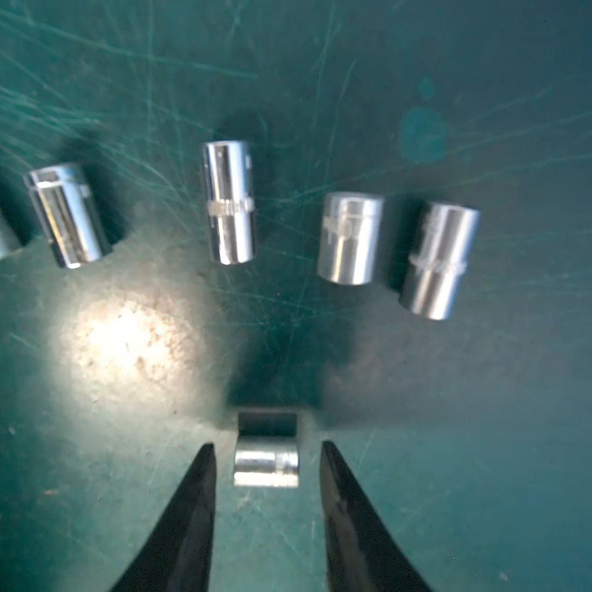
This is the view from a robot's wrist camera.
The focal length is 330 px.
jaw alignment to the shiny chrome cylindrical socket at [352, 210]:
Right: 2.0 cm, up: 6.9 cm.
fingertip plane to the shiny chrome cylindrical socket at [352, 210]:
1.0 cm.
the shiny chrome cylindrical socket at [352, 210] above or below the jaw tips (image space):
Above.
